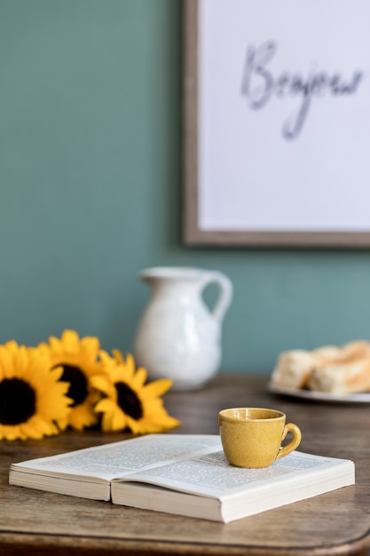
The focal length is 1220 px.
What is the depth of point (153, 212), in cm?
177.3
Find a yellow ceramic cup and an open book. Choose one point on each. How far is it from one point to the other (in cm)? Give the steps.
Yellow ceramic cup: at (255, 436), depth ≈ 105.4 cm
Open book: at (182, 477), depth ≈ 102.8 cm
Gap across the image ≈ 7.1 cm
Depth gap = 105.4 − 102.8 = 2.6 cm
Distance = √(gap across the image² + depth gap²) = √(7.1² + 2.6²) = 7.6 cm
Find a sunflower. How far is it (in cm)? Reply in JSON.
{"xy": [76, 375], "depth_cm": 132.1}
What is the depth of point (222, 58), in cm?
171.7
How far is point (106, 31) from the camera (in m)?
1.780
